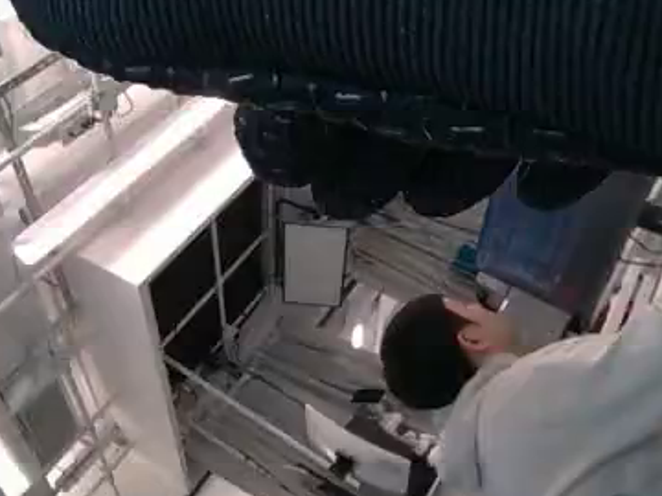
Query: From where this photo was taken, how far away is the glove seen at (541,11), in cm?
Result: 6.5cm
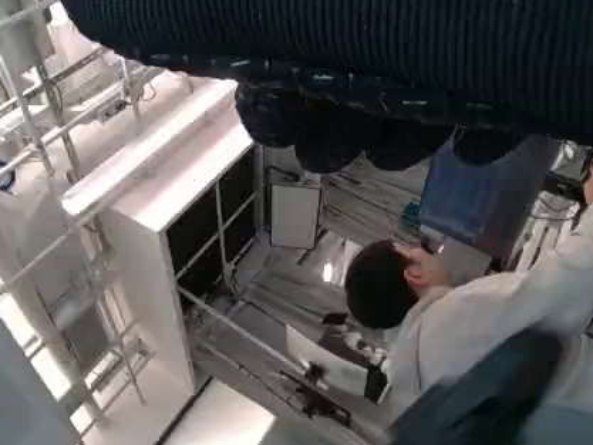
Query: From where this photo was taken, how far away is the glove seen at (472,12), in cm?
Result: 6.1cm
